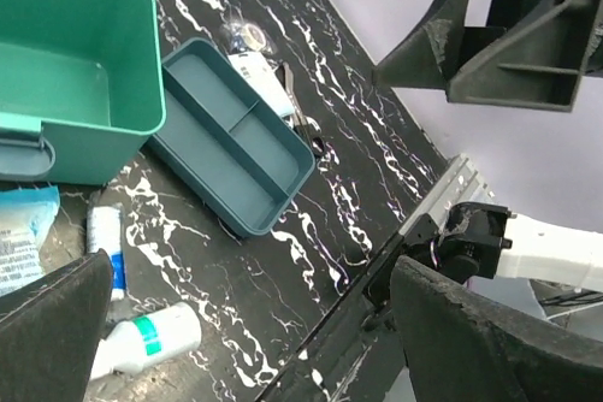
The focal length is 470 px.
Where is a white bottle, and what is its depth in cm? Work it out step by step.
Position in the image: (151, 338)
Endpoints: (134, 319), (150, 366)
Size in the image = √((150 − 134)² + (366 − 319)²) = 50 px
Physical size ≈ 4.1 cm
Distance = focal length × physical size / size in the image = 470 × 4.1 / 50 = 38.5 cm
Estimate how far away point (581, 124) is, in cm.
69.9
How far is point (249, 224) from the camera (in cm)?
53.9
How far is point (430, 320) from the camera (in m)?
0.11
